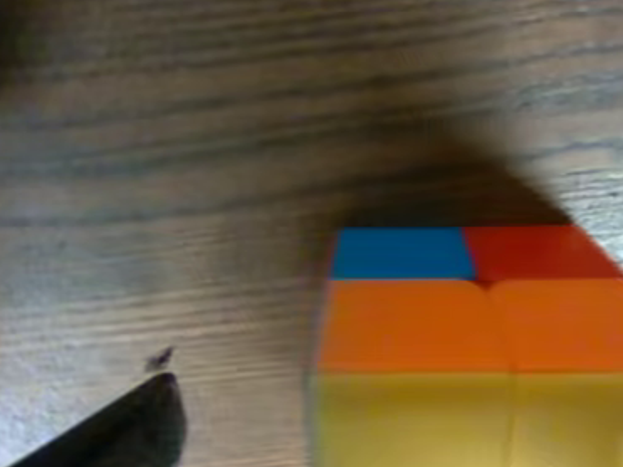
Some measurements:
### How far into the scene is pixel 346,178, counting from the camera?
4.3 in

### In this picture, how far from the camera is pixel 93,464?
2.9 in

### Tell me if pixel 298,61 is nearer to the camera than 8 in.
yes

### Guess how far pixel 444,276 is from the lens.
3.4 in

